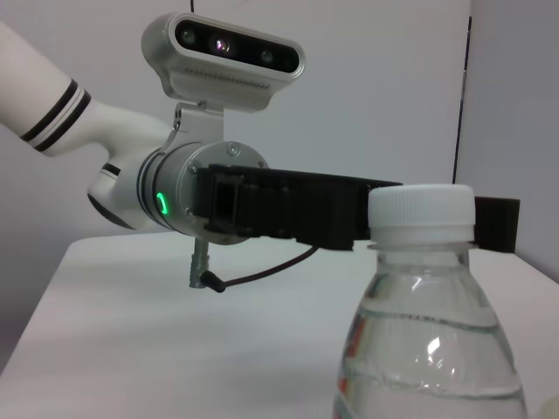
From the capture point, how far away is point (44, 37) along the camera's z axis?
2.249ft

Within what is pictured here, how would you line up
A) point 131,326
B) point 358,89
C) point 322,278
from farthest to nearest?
point 358,89 → point 322,278 → point 131,326

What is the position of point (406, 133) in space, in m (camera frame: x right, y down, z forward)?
(0.187, -0.119, 0.817)

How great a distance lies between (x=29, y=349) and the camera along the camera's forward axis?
498 millimetres

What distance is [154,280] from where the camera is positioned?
0.635m

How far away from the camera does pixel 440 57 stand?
0.788 metres

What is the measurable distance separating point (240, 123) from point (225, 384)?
1.377 ft

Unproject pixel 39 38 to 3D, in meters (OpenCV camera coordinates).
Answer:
(-0.315, -0.221, 0.685)

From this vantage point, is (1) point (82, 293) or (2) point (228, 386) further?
(1) point (82, 293)

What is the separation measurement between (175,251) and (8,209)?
0.246 meters

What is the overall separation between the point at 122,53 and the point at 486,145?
0.517 m

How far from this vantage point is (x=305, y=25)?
73.7cm

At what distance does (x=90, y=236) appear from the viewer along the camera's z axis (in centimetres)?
77.8

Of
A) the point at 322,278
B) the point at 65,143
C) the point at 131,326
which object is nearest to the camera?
the point at 65,143

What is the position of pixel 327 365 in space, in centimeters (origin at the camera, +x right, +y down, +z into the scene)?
(3.8, 13.8, 47.3)

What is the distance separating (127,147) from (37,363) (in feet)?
0.722

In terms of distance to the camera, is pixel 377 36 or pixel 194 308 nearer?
pixel 194 308

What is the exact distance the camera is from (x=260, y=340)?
50.9cm

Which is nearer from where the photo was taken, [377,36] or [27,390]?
[27,390]

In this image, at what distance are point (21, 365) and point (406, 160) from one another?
59.5 cm

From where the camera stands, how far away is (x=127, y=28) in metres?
0.699

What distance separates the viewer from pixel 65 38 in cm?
69.0

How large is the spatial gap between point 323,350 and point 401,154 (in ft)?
1.387
